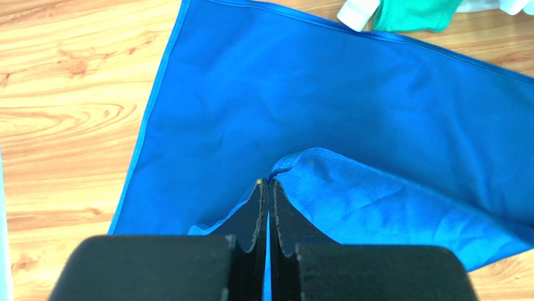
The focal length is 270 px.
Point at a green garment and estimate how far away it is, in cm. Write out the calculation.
Pixel: (403, 15)
Endpoints: (374, 15), (452, 15)
Span in the image = 452 - 374 = 78 px
Physical span: about 7.5 cm
Distance = focal length * physical span / span in the image = 270 * 7.5 / 78 = 26.0 cm
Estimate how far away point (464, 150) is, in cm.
27.7
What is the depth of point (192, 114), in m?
0.304
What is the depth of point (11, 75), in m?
0.324
